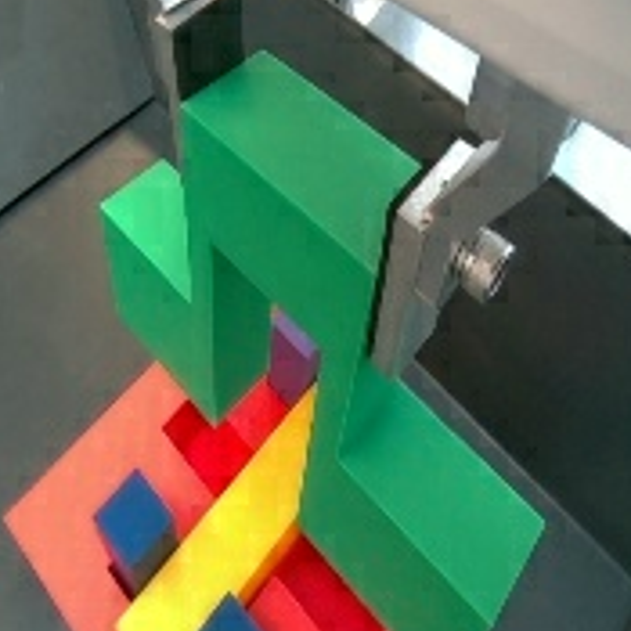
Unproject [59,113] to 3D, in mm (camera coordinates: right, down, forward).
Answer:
(-241, -143, 517)

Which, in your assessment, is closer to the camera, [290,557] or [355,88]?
[290,557]

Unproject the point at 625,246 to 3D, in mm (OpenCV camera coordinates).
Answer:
(174, -28, 332)

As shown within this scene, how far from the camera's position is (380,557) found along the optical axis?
16.7cm

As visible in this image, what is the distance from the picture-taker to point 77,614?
300 millimetres

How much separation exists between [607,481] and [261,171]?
351mm

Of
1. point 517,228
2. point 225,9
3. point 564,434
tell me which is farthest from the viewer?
point 564,434

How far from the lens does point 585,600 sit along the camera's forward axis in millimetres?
394

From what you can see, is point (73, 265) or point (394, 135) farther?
point (73, 265)

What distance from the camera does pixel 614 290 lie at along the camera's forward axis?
1.130 ft

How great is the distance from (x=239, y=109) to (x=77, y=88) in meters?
0.453

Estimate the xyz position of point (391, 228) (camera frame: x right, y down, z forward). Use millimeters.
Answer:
(15, -13, 115)

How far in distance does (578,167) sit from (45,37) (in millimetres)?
490

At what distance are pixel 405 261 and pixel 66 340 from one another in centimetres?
39.5

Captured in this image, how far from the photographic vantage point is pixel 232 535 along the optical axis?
304 mm

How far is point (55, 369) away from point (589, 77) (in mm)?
434

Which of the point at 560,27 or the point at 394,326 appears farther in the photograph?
the point at 394,326

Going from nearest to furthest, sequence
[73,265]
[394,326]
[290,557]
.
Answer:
1. [394,326]
2. [290,557]
3. [73,265]

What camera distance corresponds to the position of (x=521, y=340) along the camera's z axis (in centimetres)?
39.9

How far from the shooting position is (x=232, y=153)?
0.451ft

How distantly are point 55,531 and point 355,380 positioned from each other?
0.256 meters

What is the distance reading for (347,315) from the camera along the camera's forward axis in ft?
0.431

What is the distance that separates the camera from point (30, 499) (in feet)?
1.068
